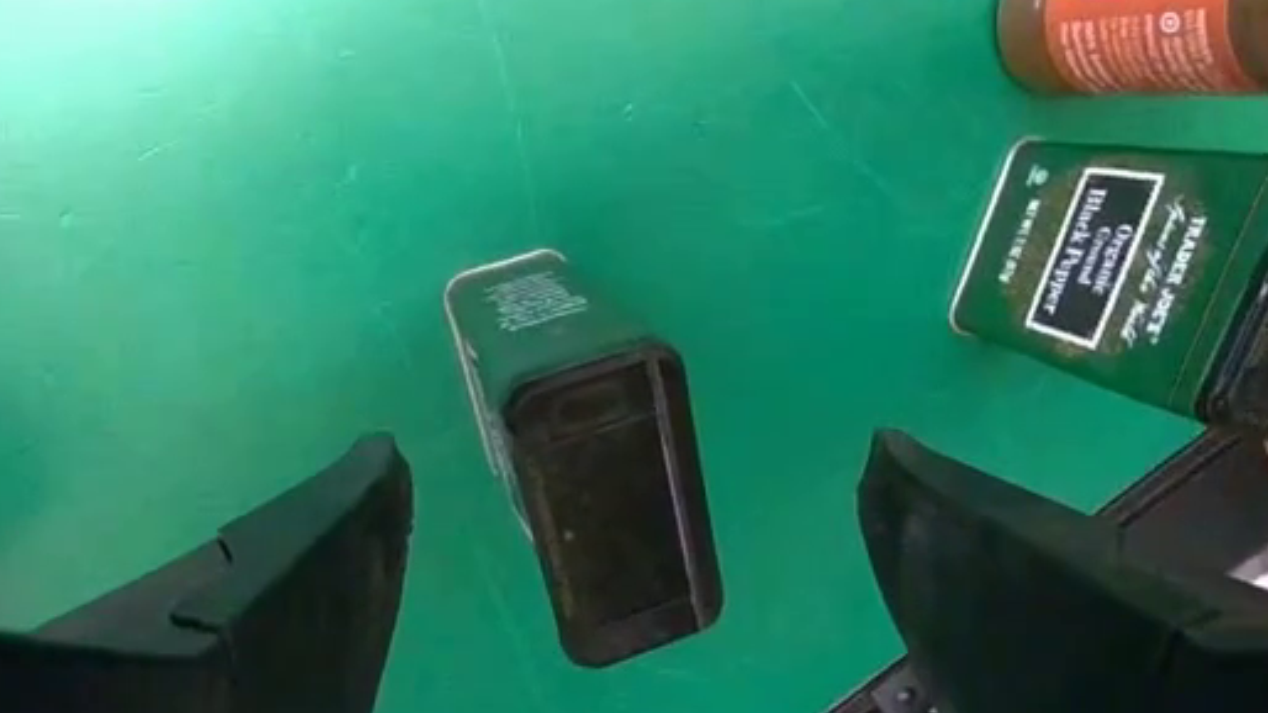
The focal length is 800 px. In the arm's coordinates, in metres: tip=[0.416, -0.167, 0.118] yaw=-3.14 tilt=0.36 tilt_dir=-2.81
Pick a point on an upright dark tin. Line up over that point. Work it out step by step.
Upright dark tin: pixel (590, 457)
Where the gripper would land: (578, 424)
Offset right in the picture ≈ 0.002 m
Offset up in the picture ≈ -0.006 m
Picture right, in the arm's axes = (cos(yaw), sin(yaw)) = (cos(-3.14), sin(-3.14)) = (-1.000, -0.002)
Picture up, in the arm's axes = (-sin(yaw), cos(yaw)) = (0.002, -1.000)
Move = offset right × picture right + offset up × picture up = 0.002 × (-1.000, -0.002) + (-0.006) × (0.002, -1.000) = (-0.002, 0.006) m
New position = tip + move = (0.416, -0.167) + (-0.002, 0.006) = (0.414, -0.161) m
Distance to move = √((-0.002)² + 0.006²) = 0.006 m
Lined up to begin with (within 0.02 m)? 0.006 < 0.02, so yes
